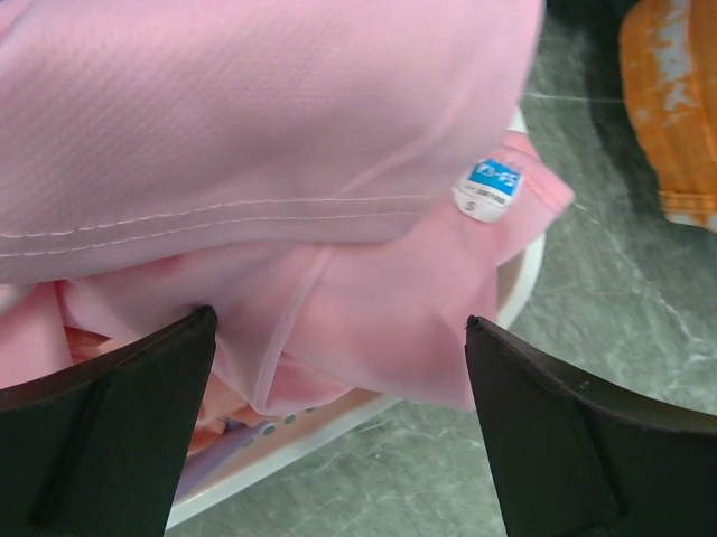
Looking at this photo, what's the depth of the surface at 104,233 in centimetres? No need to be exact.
Estimated at 10 centimetres.

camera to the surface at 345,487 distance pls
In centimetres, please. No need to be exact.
Roughly 30 centimetres from the viewpoint.

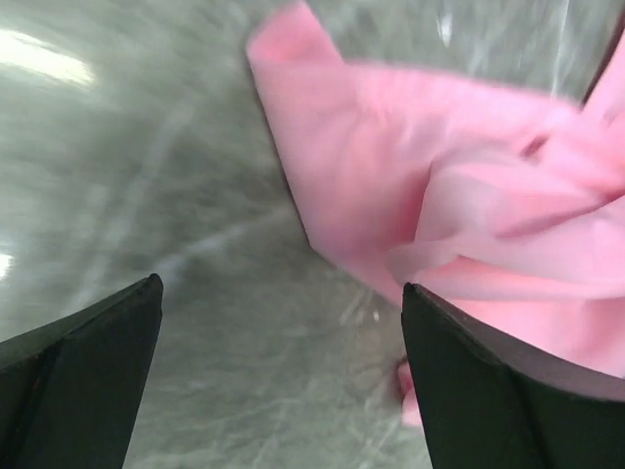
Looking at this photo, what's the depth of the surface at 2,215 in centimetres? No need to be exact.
Estimated at 17 centimetres.

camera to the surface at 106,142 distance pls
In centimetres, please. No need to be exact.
Roughly 18 centimetres from the viewpoint.

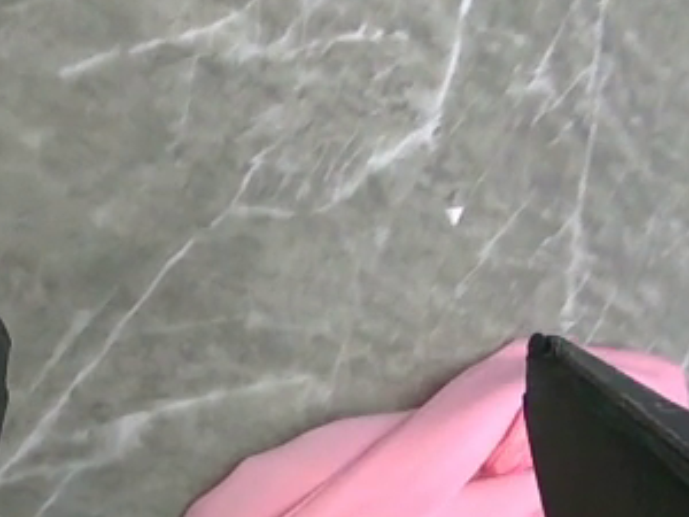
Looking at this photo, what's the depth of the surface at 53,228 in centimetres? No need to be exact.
Estimated at 31 centimetres.

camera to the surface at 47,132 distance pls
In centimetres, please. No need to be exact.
Roughly 31 centimetres from the viewpoint.

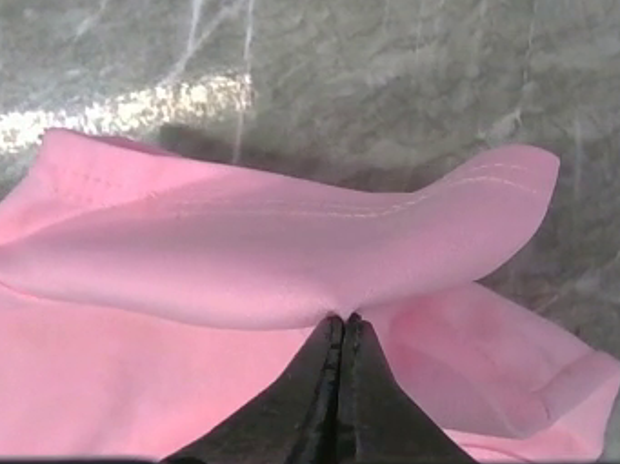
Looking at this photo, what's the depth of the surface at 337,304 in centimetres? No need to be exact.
Estimated at 17 centimetres.

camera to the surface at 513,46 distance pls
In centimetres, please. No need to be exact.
Roughly 25 centimetres from the viewpoint.

